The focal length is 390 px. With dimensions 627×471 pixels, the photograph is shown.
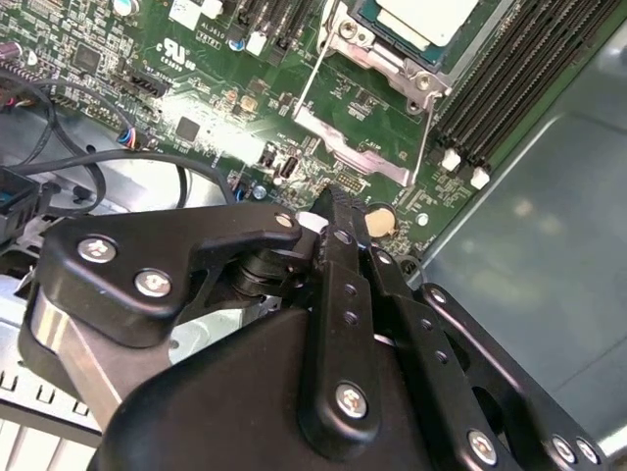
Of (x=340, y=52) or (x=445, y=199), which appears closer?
(x=340, y=52)

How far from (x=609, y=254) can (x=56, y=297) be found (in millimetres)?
172

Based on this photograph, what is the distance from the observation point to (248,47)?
0.178 meters

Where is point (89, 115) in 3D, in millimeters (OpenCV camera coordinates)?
(-122, -65, 211)

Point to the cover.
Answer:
(393, 57)

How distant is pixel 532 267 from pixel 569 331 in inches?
1.46

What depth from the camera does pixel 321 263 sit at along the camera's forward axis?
106 mm

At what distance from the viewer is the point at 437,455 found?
6.6cm

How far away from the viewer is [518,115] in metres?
0.207

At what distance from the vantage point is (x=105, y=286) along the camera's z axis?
0.064m

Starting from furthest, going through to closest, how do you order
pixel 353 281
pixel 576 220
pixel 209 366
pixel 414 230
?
pixel 414 230 > pixel 576 220 > pixel 353 281 > pixel 209 366

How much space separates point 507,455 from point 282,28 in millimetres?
187

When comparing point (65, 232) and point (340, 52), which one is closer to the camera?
point (65, 232)

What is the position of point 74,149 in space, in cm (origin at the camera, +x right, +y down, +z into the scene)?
(-13.1, -4.6, 21.3)

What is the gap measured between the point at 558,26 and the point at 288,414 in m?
0.219

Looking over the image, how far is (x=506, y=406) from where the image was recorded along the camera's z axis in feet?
0.308

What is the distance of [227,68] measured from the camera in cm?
19.9

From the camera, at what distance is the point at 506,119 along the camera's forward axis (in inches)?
8.20
